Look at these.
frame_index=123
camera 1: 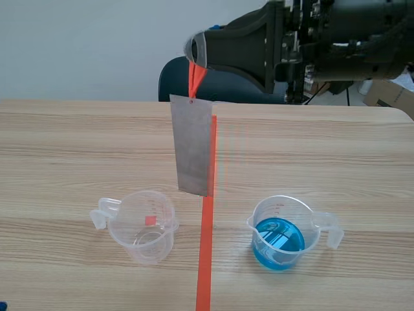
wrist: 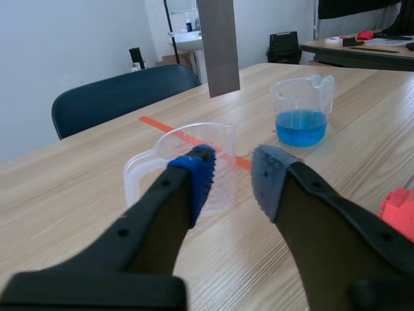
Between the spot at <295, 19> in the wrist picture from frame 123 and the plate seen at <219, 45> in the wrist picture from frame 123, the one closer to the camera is the plate seen at <219, 45> in the wrist picture from frame 123.
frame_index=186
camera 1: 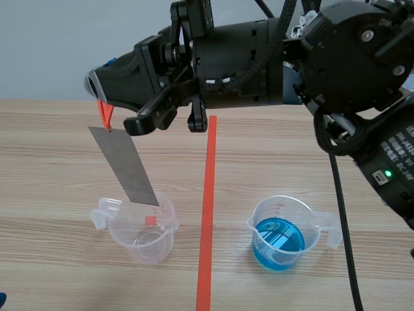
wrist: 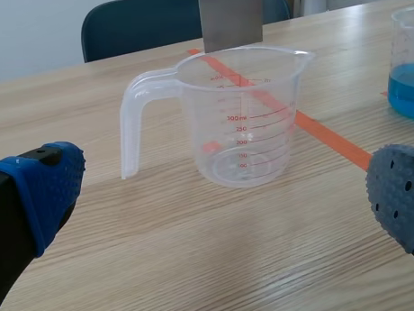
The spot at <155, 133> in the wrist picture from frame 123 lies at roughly 53.7 cm from the camera.
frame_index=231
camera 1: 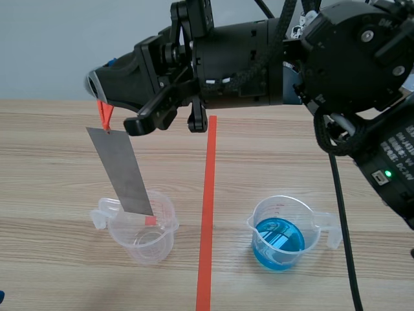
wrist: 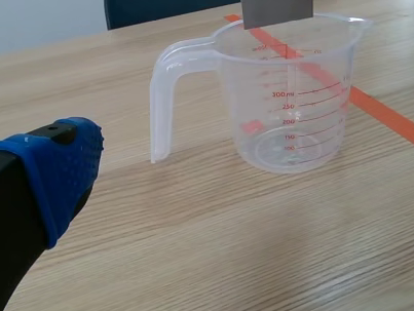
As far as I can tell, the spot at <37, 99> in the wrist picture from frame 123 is 169.4 cm from the camera.
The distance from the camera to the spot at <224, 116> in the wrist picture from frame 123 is 55.6 cm.
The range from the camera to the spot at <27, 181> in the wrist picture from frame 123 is 44.6 cm.
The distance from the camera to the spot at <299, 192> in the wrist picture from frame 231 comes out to 25.4 cm.
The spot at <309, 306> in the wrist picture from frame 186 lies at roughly 18.4 cm from the camera.
